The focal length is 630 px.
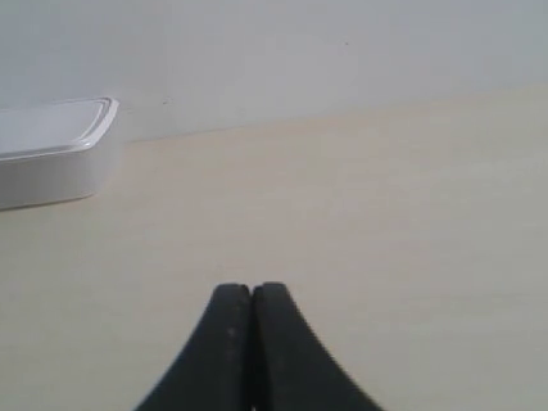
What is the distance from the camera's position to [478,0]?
624mm

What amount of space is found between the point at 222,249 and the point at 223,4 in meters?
0.263

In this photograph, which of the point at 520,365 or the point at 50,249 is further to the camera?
the point at 50,249

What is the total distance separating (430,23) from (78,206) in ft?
1.269

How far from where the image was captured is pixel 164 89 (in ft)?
2.148

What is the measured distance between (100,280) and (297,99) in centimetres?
30.4

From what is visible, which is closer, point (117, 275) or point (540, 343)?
point (540, 343)

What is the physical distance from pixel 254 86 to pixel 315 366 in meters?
0.591

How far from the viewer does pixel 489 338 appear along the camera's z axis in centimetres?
38.1

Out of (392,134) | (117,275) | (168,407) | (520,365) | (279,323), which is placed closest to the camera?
(168,407)

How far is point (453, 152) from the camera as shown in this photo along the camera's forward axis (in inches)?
22.57

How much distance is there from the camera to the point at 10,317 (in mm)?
445

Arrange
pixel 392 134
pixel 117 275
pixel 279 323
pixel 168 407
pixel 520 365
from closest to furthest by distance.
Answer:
pixel 168 407
pixel 279 323
pixel 520 365
pixel 117 275
pixel 392 134

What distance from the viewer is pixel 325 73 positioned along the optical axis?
0.657 metres

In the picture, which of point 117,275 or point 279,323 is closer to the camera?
point 279,323

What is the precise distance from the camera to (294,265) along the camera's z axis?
1.505 feet

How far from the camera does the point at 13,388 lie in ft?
1.272

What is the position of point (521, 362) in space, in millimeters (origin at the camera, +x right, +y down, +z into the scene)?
(135, 85, 363)

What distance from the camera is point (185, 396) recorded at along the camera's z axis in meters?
0.081

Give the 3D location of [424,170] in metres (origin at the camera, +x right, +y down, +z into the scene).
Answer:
(0.129, -0.031, 0.553)

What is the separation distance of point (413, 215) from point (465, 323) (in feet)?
0.397

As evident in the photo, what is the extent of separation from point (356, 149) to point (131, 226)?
0.726 feet

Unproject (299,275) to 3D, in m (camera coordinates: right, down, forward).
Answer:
(0.018, 0.048, 0.448)
